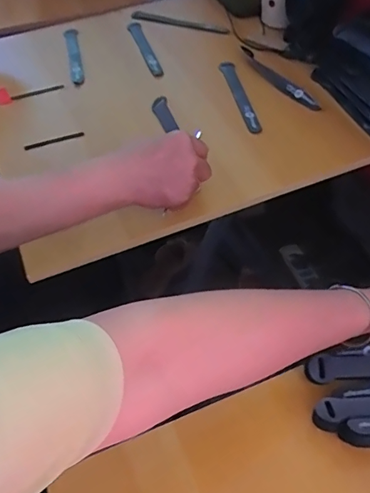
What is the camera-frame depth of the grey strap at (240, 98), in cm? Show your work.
Edge pixels: (224, 62), (258, 133)
Actual size across the line of sight: about 11.9 cm
Size in pixels = sqrt((258 - 224)^2 + (133 - 62)^2) = 79 px
Focal length: about 470 px
Depth = focal length * actual size / size in pixels = 470 * 11.9 / 79 = 70.8 cm
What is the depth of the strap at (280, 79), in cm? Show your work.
Edge pixels: (244, 52), (321, 109)
Actual size across the line of sight: about 15.2 cm
Size in pixels = sqrt((321 - 244)^2 + (109 - 52)^2) = 96 px
Depth = focal length * actual size / size in pixels = 470 * 15.2 / 96 = 74.4 cm
